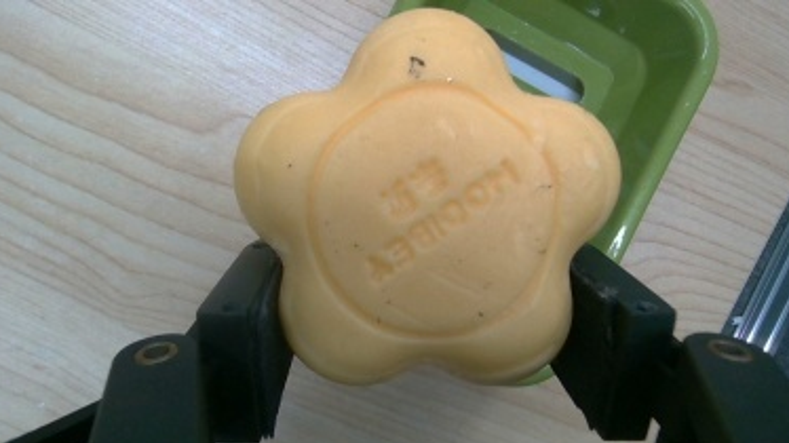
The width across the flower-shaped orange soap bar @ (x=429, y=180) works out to 6.2 centimeters.
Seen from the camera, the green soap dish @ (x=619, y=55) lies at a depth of 15.7 centimeters.
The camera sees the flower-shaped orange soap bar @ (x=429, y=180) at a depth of 6.8 centimeters.
